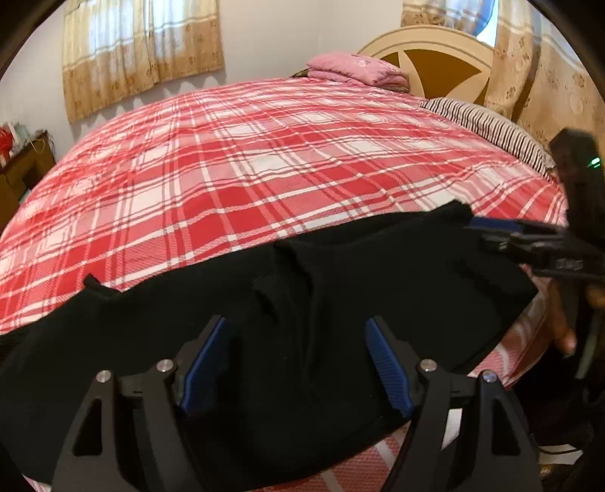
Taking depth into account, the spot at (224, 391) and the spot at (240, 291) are 64 millimeters apart.
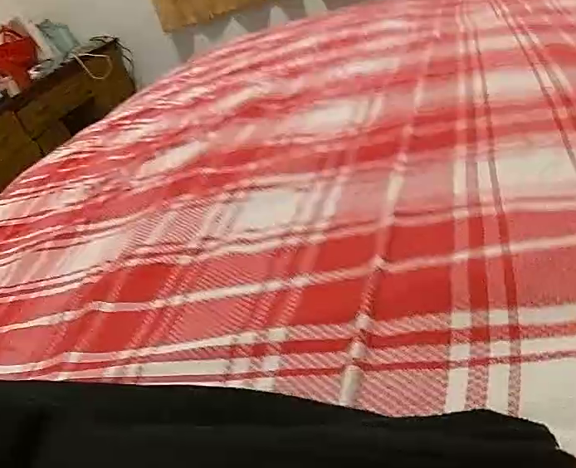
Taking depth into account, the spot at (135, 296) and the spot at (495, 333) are 211 millimeters apart.
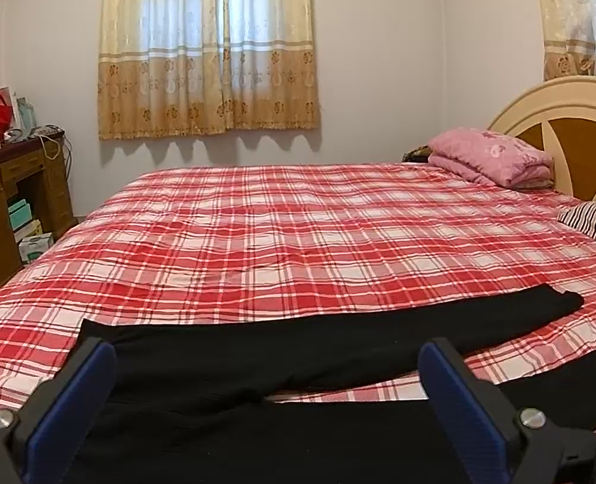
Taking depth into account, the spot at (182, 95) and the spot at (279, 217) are 1660 millimeters apart.
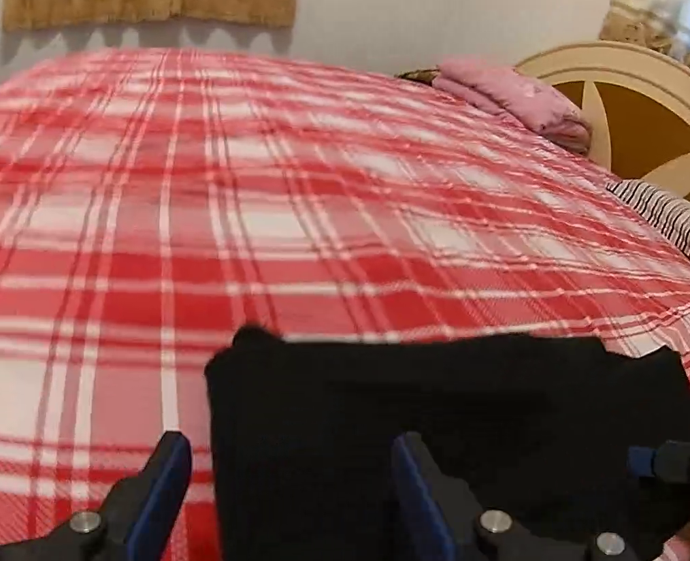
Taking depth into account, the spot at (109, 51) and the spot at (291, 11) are 1207 millimeters apart.
